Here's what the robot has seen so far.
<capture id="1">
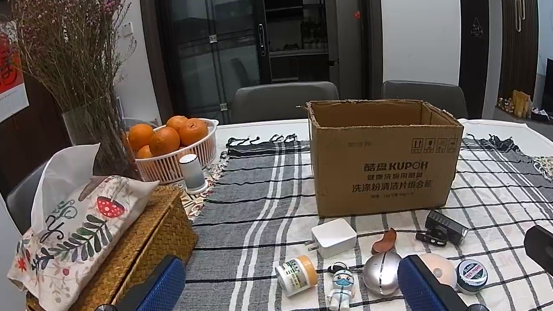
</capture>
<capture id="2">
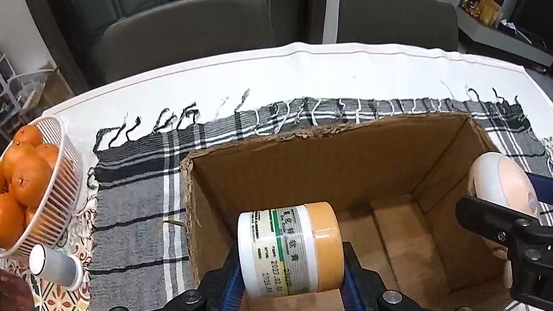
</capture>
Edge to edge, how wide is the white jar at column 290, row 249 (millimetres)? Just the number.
39
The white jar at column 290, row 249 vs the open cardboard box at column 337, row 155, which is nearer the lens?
white jar
